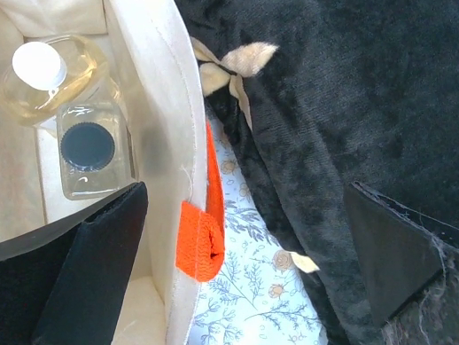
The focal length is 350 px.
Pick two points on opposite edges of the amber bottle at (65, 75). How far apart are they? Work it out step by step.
Real size ≈ 8.9 cm
Edge pixels: (3, 109), (103, 55)
Apparent size = √((103 − 3)² + (109 − 55)²) = 114 px
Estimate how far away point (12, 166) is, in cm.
32.5
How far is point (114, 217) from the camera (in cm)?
11.5
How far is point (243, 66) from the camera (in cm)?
32.5
